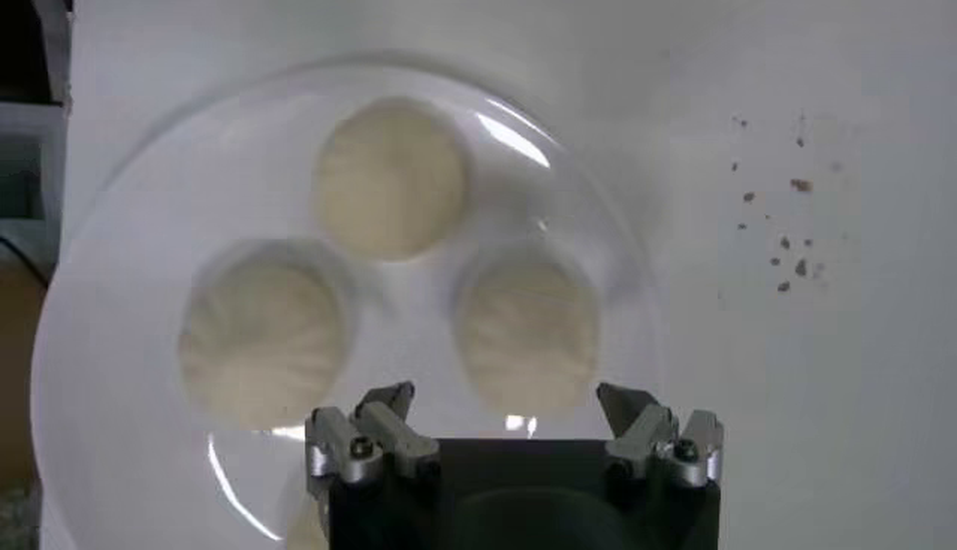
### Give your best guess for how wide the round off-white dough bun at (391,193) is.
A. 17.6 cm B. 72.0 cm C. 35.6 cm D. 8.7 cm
D

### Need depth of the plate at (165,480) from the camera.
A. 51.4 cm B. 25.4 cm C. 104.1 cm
B

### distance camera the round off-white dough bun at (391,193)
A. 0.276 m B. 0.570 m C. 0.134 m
A

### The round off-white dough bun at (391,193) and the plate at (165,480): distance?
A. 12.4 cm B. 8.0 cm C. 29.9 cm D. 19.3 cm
D

